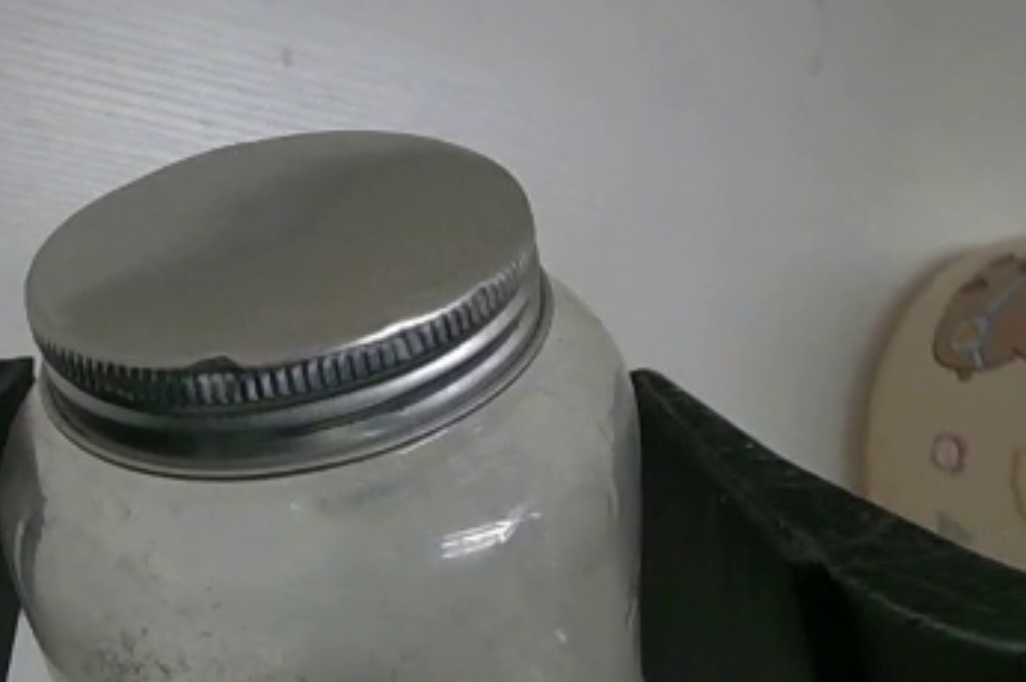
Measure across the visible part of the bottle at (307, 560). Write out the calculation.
Actual size ~ 6.5 cm
Endpoints: (20, 585), (634, 532)
Apparent size = sqrt((634 - 20)**2 + (585 - 532)**2) = 616 px
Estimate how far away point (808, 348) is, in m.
0.494
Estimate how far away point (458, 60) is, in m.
0.430
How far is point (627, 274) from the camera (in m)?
0.456
